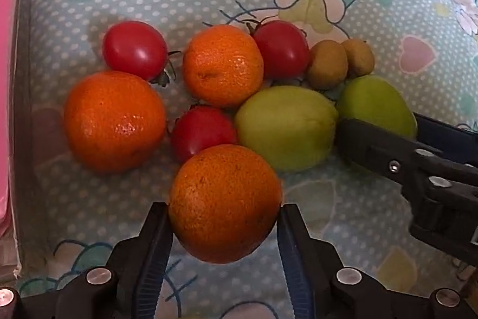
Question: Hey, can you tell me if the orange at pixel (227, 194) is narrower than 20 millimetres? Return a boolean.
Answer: False

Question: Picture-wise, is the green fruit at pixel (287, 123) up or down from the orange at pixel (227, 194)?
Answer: Up

